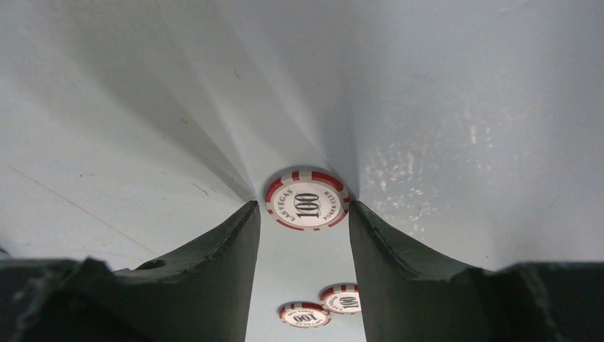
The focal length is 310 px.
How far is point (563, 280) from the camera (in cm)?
3.2
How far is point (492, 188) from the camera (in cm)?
13.7
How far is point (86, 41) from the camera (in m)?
0.100
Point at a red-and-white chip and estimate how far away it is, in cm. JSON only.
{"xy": [307, 199], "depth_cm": 14.4}
